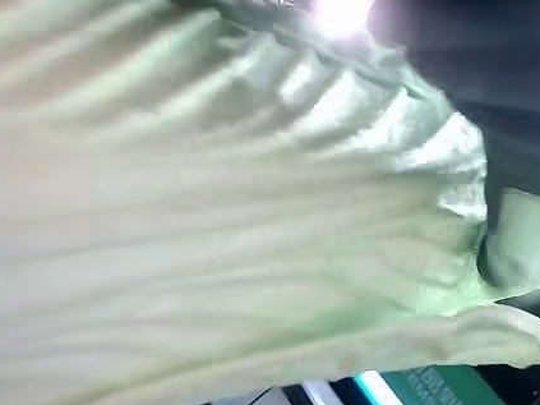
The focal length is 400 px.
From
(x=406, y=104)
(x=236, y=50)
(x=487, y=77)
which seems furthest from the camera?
(x=406, y=104)

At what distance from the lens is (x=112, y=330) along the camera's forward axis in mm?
73

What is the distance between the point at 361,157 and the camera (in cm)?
10.0

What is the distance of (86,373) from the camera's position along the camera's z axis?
7.1cm

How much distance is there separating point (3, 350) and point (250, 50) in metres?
0.07

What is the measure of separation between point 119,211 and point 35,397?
35mm

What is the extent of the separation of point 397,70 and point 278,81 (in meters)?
0.04

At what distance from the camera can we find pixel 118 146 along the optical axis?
74 mm

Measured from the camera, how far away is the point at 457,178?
0.11 meters

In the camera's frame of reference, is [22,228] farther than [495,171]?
No

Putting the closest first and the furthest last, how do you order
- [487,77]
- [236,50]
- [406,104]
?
[487,77] < [236,50] < [406,104]

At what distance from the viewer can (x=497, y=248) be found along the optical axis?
0.366 feet

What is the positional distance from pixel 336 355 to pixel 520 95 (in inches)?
2.52

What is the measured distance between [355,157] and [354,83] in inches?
0.74

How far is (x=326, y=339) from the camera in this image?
0.301 ft

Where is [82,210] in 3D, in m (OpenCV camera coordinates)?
(-0.035, 0.001, 0.074)

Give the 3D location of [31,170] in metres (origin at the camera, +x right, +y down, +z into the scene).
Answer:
(-0.043, -0.006, 0.071)

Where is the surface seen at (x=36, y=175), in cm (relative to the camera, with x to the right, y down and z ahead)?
(-4.2, -0.5, 7.1)

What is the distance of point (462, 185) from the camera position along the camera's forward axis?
0.377 feet

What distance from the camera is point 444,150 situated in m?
0.12

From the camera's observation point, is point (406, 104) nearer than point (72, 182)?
No
